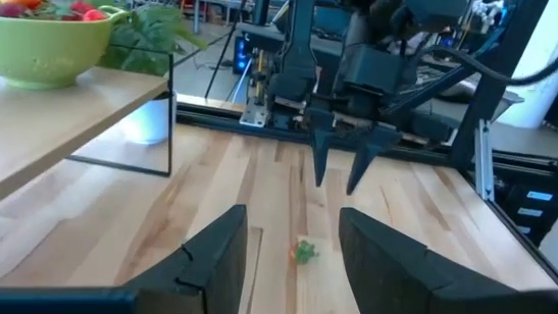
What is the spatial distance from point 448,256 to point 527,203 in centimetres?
37.7

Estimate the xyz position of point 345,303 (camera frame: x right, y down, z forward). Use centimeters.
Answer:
(6.6, 14.7, 33.2)

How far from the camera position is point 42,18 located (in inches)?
12.80

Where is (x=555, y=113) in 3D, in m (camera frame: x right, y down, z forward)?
(2.829, -0.443, 3.492)

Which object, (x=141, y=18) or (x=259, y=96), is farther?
(x=259, y=96)

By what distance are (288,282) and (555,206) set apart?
0.638 metres

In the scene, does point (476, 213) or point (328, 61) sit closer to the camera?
point (476, 213)

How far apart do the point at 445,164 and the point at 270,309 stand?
51.4 centimetres

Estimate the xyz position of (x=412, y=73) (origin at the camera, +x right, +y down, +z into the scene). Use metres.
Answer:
(0.119, -0.074, 0.302)

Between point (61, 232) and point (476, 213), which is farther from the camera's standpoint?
point (476, 213)

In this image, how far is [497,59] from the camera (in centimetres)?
57.1

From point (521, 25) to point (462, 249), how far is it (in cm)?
37.6

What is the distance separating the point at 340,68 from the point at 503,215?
0.397 m

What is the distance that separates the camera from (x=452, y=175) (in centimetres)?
64.4

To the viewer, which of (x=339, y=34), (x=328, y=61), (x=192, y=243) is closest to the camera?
(x=192, y=243)

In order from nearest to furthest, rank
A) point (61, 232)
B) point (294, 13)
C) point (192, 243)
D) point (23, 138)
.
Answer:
point (192, 243) → point (23, 138) → point (61, 232) → point (294, 13)

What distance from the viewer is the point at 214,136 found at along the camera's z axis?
2.065ft

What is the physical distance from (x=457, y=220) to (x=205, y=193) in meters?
0.378

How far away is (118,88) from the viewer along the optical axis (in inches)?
14.15

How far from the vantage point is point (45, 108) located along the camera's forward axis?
0.283 meters

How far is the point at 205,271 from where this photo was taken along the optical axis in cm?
6.3

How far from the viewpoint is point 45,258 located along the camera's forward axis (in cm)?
31.5

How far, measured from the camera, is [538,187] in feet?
2.190
